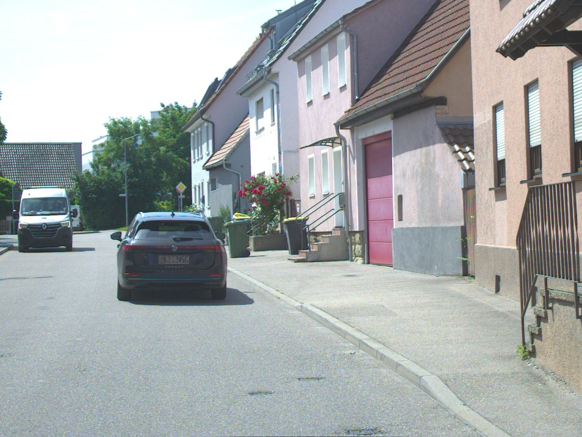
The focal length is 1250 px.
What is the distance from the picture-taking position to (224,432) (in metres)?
8.19

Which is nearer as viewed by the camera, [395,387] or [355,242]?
[395,387]

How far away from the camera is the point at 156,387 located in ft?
33.6

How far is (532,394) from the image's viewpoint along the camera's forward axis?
9.29 metres

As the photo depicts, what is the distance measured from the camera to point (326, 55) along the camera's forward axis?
34564 millimetres

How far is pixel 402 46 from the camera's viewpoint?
30.5 m

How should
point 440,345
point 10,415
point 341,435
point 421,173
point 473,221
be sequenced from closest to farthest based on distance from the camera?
point 341,435 < point 10,415 < point 440,345 < point 473,221 < point 421,173

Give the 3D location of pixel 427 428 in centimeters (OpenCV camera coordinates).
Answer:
(92, 140, 836)

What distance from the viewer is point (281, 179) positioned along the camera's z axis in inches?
1555

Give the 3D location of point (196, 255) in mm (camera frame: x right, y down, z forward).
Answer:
(-1462, 577, 19426)

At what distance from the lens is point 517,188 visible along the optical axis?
17397mm

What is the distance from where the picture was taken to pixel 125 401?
9477 mm

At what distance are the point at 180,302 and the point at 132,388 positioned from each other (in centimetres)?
981

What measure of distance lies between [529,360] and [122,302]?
34.0ft

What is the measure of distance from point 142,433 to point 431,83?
16957mm

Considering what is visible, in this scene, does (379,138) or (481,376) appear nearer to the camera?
(481,376)

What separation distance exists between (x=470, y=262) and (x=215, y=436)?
15.0m

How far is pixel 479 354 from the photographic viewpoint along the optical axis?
11.4m

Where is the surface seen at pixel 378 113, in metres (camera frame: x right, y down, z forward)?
(1.94, -2.31, 27.46)

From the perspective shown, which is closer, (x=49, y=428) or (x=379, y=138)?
(x=49, y=428)

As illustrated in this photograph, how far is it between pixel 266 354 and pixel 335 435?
461 cm

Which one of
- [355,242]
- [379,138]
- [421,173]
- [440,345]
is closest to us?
[440,345]

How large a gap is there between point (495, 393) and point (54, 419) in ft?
10.7
